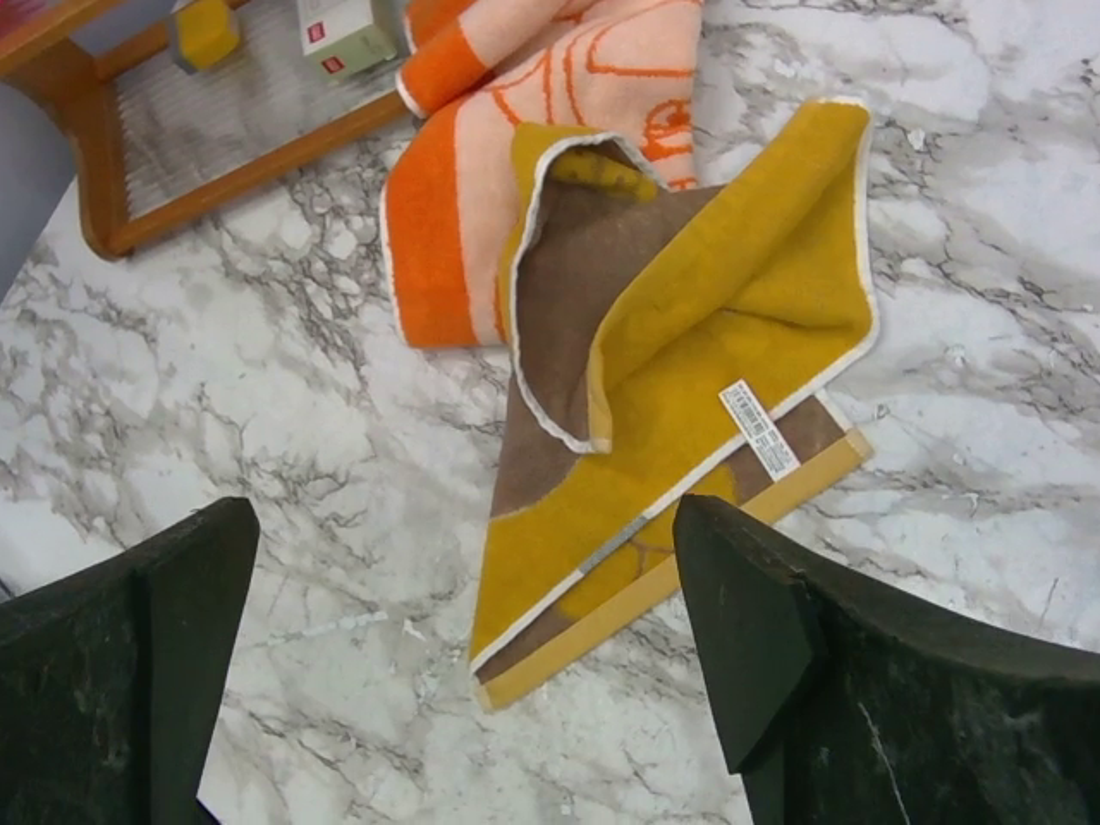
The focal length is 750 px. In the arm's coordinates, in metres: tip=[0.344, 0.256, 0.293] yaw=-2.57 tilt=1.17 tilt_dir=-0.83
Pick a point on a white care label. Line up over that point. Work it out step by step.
White care label: at (765, 439)
Spot straight below the gripper: (669, 573)
Offset right in the image ~ 0.055 m
Offset up in the image ~ 0.067 m
Image right, in the arm's axes = (cos(yaw), sin(yaw)) = (cos(-2.57), sin(-2.57)) = (-0.841, -0.541)
Image up, in the arm's axes = (-sin(yaw), cos(yaw)) = (0.541, -0.841)
Move = offset right * image right + offset up * image up = 0.055 * (-0.841, -0.541) + 0.067 * (0.541, -0.841) = (-0.010, -0.086) m
New position = tip + move = (0.344, 0.256) + (-0.010, -0.086) = (0.334, 0.170) m
Distance to move = sqrt((-0.010)**2 + (-0.086)**2) = 0.087 m
Already lined up (within 0.02 m)? 0.087 >= 0.02, so no
